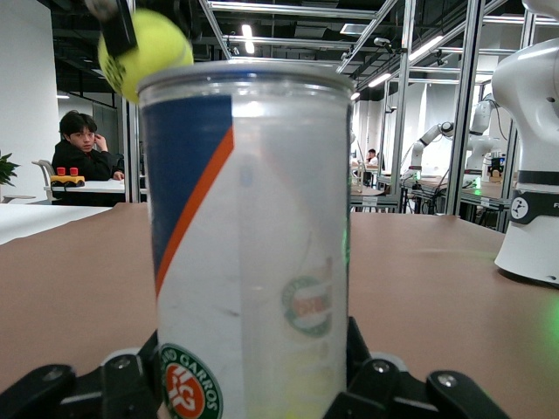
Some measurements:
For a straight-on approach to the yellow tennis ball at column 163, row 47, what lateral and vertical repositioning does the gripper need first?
8.1 cm left; 18.1 cm up
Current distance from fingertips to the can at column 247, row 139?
Around 11.3 cm
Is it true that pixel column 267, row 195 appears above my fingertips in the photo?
Yes
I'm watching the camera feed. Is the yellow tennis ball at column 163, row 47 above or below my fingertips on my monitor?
Above
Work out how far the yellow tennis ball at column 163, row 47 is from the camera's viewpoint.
Around 25.9 cm
